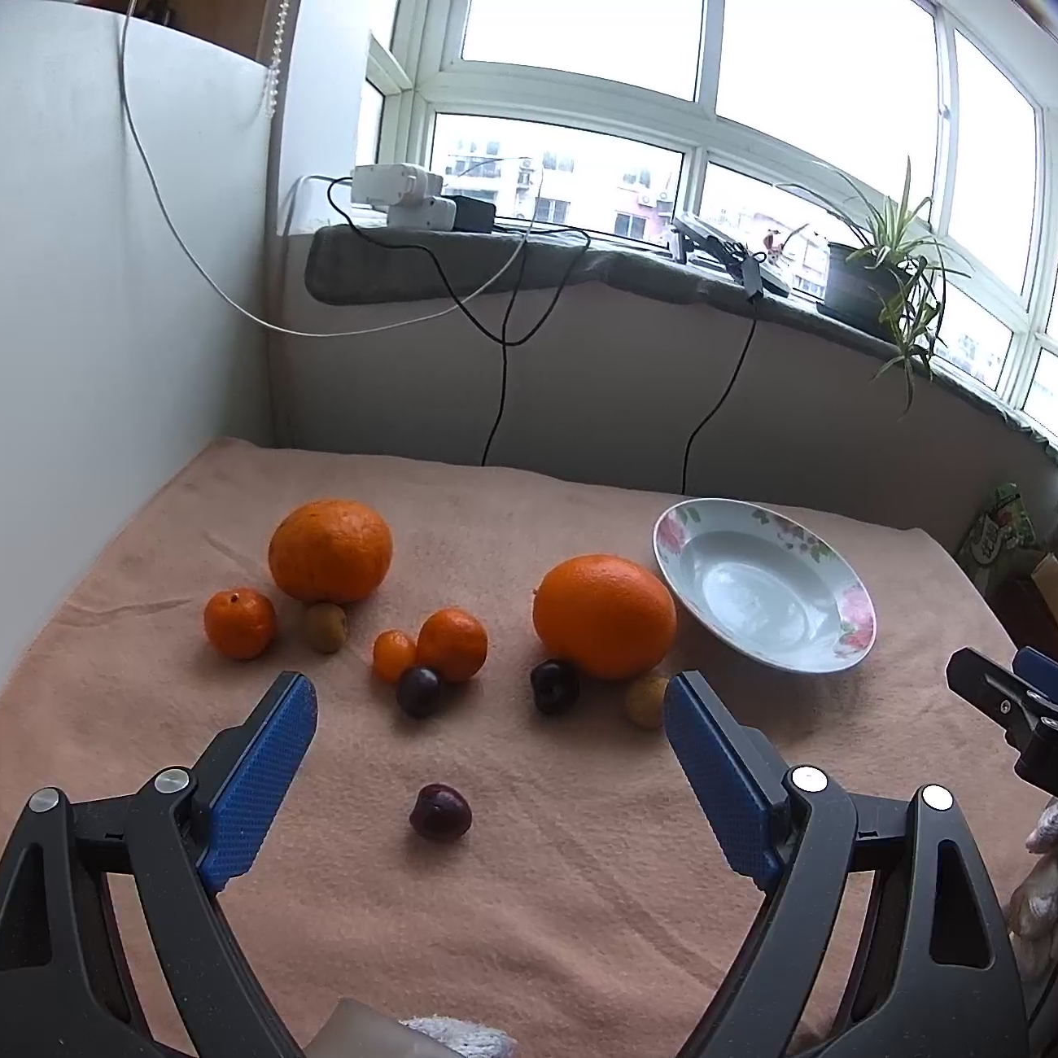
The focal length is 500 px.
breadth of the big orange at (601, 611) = 7.4cm
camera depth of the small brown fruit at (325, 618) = 25.2cm
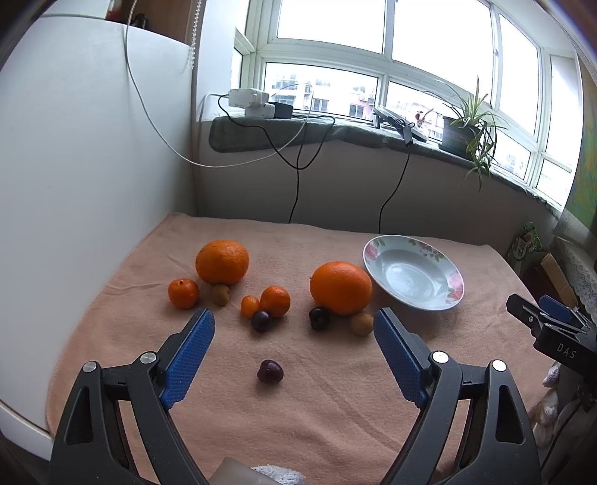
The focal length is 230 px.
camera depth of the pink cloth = 16.1cm
